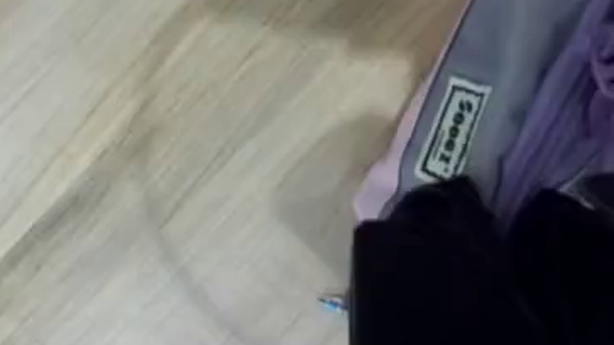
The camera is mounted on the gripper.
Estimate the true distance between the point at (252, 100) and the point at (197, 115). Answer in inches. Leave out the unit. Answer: 1
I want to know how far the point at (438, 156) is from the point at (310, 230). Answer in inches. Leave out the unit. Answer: 5
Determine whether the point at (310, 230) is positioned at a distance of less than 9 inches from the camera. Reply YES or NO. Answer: NO
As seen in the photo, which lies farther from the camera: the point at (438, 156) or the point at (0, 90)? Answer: point at (0, 90)
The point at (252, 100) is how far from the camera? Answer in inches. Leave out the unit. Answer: 12
